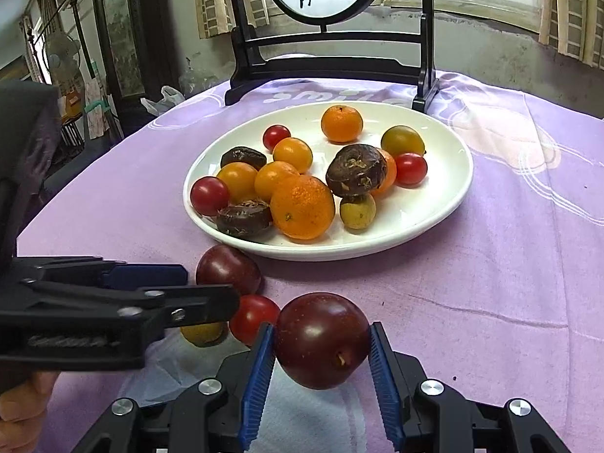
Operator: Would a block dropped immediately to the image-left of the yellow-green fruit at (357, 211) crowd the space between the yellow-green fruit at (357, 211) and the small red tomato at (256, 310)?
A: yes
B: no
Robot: A: yes
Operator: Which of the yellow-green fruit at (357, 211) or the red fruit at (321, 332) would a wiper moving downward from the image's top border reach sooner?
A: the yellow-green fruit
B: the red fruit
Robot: A: the yellow-green fruit
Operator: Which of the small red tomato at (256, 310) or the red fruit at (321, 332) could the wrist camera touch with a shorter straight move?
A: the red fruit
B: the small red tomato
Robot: A: the red fruit
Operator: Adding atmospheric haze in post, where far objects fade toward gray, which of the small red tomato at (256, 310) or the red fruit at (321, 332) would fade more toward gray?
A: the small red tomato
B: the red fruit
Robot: A: the small red tomato
